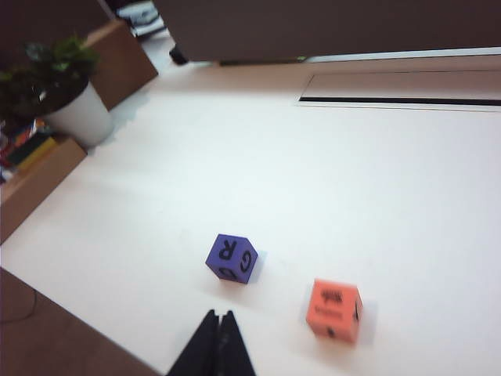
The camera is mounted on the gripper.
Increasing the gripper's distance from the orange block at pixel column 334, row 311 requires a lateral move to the left.
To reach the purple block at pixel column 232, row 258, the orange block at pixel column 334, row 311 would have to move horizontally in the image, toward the left.
